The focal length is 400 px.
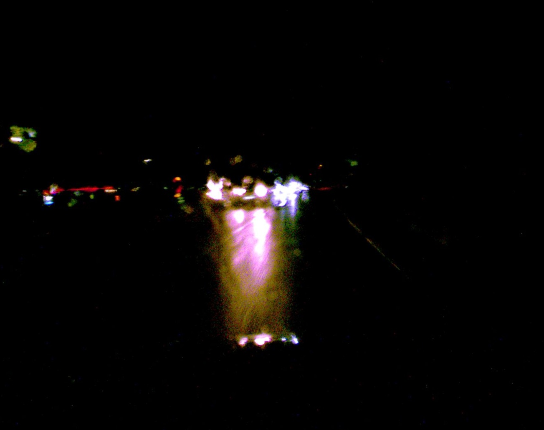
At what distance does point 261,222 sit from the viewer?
1508cm

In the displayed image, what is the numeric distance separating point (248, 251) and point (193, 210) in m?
12.3

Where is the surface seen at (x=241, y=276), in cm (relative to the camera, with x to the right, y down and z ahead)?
(-52, 99, 688)

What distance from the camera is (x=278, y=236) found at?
11.3 m

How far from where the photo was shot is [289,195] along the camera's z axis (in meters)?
50.2

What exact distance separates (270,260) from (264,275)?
1.03 m

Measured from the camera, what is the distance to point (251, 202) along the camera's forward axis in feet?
87.5

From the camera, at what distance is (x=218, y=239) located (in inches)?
427

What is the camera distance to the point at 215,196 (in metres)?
40.7

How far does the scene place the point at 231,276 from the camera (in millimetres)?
6892

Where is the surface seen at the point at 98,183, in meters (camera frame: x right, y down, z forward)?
(-25.62, -4.69, 60.68)

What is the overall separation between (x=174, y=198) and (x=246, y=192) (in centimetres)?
583

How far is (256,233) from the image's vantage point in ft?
39.2

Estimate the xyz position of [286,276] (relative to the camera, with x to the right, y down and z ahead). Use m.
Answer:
(0.23, 1.00, 6.88)

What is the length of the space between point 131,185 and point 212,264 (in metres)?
68.4

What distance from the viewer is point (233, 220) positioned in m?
15.5

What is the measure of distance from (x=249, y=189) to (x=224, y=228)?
44.8 feet
